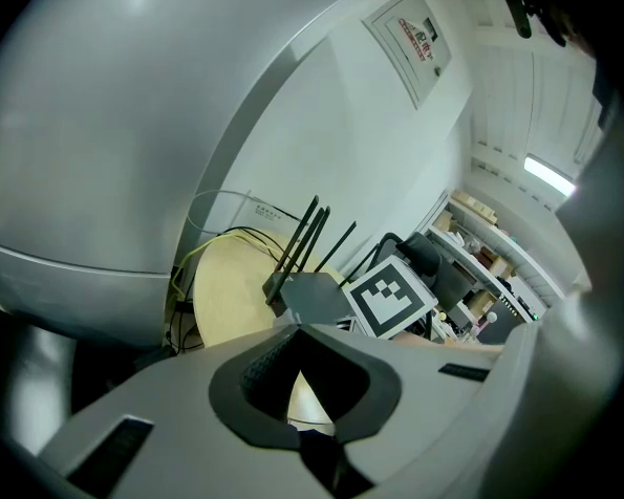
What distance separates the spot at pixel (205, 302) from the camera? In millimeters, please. 220
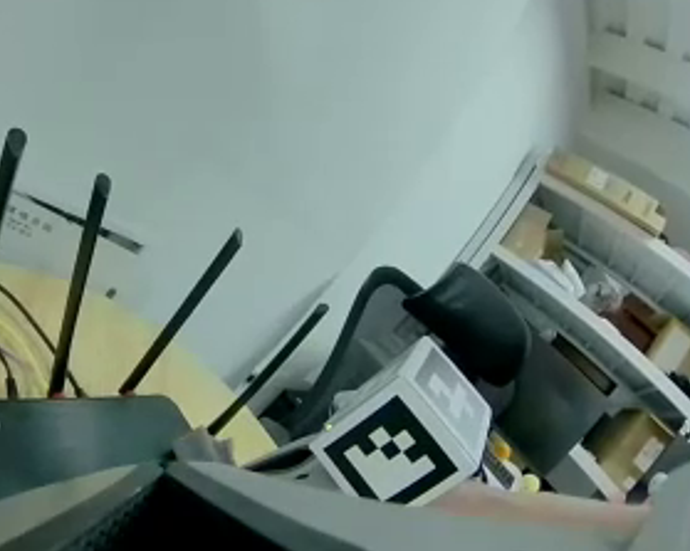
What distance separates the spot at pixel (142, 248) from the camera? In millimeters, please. 535
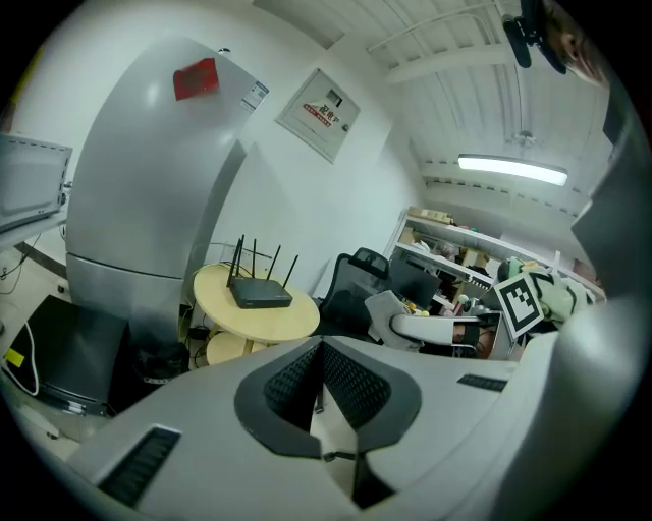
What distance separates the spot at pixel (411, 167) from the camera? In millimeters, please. 2020
